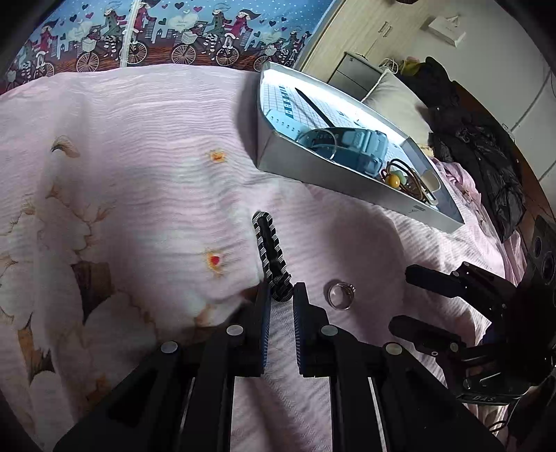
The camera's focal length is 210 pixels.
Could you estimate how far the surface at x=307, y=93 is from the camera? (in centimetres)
About 30.3 centimetres from the camera.
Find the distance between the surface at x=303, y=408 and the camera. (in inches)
That's 2.9 inches.
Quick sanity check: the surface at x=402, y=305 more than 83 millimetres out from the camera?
Yes.
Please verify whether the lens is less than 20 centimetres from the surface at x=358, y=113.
No.
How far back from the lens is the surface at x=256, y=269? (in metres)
About 0.112 metres.
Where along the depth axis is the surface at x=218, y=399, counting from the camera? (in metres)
Close to 0.045 metres.
